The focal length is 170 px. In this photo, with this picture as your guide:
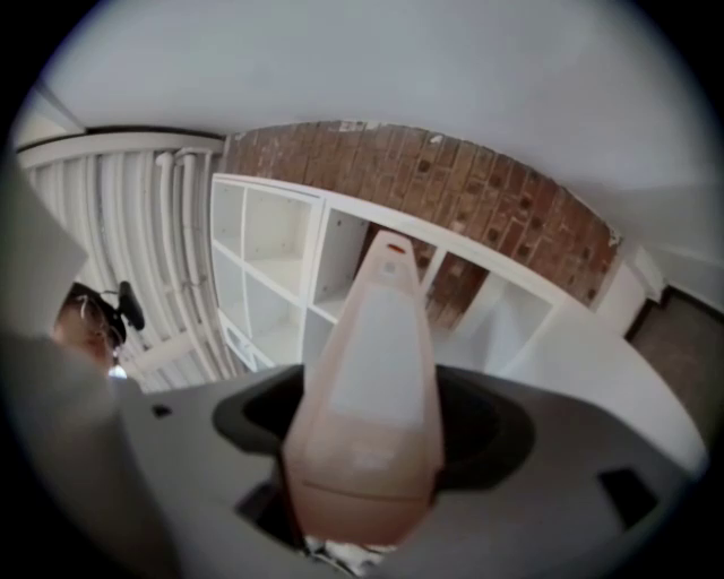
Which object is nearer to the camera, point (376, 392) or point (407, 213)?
point (376, 392)

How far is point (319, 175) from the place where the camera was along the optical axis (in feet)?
2.07

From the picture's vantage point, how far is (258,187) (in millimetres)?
385

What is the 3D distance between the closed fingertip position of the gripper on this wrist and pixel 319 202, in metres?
0.33

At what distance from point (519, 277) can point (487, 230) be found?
314 millimetres

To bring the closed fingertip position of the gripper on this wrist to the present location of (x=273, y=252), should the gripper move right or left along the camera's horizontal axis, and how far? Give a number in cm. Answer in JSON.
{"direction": "left", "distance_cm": 36.0}

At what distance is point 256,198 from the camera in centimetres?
45.4

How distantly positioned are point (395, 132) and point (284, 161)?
544 millimetres

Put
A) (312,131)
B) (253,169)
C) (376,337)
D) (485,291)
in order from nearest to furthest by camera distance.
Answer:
(376,337), (485,291), (312,131), (253,169)

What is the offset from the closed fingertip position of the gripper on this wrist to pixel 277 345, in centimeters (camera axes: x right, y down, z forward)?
(-41.1, 23.1, 63.2)

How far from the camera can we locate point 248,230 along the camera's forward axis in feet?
1.59

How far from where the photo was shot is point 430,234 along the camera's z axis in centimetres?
26.6

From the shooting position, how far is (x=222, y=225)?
61.1 centimetres

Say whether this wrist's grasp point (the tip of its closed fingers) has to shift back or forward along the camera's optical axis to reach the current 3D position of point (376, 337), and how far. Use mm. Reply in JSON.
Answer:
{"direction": "back", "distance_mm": 19}

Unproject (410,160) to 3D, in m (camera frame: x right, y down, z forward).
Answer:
(0.149, -0.419, 0.481)

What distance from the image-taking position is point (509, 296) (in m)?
0.37

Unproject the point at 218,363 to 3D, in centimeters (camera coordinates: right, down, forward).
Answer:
(-169.1, 89.6, 151.2)

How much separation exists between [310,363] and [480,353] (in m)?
0.61

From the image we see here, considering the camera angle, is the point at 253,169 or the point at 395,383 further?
the point at 253,169

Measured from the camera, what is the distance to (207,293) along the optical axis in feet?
4.08

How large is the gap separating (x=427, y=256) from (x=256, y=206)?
1.949ft

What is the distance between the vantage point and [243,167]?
805mm

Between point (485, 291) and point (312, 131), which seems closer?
point (485, 291)

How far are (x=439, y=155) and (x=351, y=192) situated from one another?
0.34 m

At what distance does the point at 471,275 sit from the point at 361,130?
0.66 m

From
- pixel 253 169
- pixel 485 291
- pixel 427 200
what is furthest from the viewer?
pixel 253 169

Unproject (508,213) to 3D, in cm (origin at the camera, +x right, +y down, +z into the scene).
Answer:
(44.1, -22.5, 41.0)
